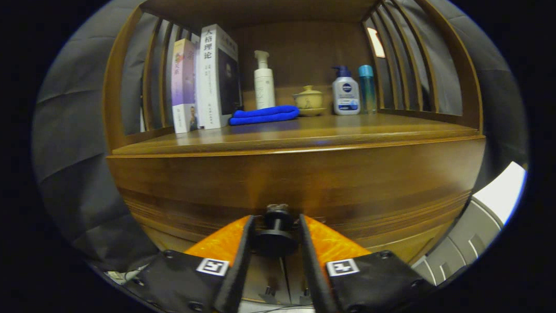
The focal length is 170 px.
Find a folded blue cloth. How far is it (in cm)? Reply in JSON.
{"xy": [263, 114], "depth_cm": 31.8}
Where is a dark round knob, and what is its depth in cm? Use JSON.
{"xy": [275, 236], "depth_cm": 11.2}
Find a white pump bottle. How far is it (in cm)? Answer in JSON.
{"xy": [263, 81], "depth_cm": 35.2}
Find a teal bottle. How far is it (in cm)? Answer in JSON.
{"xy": [366, 87], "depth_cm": 34.5}
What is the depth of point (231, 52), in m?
0.352
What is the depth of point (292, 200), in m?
0.142
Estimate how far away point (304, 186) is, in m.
0.137
